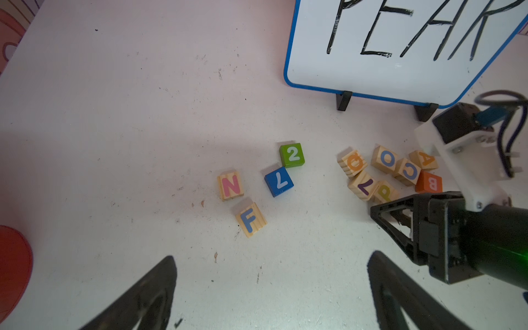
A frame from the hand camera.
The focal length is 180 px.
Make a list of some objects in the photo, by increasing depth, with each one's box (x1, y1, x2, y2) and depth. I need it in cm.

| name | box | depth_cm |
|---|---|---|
| wooden letter block | [236, 203, 267, 238] | 22.7 |
| wooden letter block | [217, 171, 244, 201] | 23.7 |
| blue letter block | [265, 167, 294, 197] | 24.6 |
| green number block | [280, 143, 305, 168] | 26.0 |
| wooden letter block | [348, 170, 378, 201] | 26.2 |
| whiteboard | [284, 0, 528, 108] | 26.2 |
| wooden letter block | [372, 181, 400, 204] | 26.3 |
| wooden letter block | [338, 150, 368, 178] | 27.1 |
| wooden letter block | [415, 171, 443, 193] | 27.2 |
| wooden letter block | [392, 158, 421, 186] | 27.5 |
| wooden letter block | [371, 145, 398, 174] | 27.7 |
| wooden letter block | [409, 150, 439, 171] | 28.5 |

